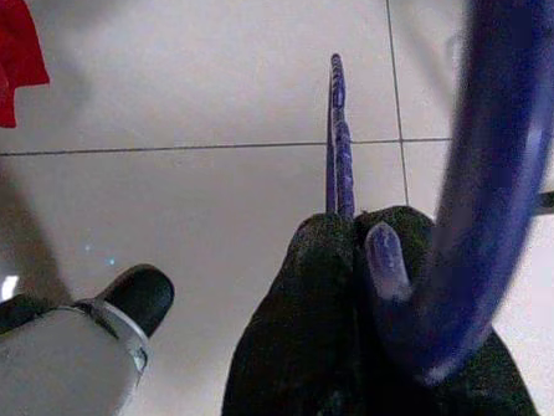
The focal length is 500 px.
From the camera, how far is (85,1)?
0.602 metres

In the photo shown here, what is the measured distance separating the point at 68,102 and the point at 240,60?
0.695 ft

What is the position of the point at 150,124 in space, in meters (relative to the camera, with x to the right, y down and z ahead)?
(-0.153, -0.102, 0.616)

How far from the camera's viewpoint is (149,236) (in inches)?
24.10

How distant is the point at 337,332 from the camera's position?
60mm

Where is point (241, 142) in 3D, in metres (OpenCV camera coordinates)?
(-0.045, -0.085, 0.637)

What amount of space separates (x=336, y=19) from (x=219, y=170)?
0.873ft

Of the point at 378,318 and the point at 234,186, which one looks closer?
the point at 378,318

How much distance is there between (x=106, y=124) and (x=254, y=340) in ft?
1.931

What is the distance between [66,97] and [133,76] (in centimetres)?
8.0

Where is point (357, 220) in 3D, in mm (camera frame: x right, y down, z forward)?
(15, 2, 91)

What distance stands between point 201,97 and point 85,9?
17.0 centimetres

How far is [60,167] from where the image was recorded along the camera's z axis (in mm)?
593

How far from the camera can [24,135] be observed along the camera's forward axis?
0.585 m

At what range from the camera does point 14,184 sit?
0.583 m

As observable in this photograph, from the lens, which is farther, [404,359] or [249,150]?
[249,150]

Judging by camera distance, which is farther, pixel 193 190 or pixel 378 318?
pixel 193 190

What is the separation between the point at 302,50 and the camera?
2.162ft

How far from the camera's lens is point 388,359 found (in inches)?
2.44

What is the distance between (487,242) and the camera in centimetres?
5.8

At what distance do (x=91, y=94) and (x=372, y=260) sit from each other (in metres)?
0.600
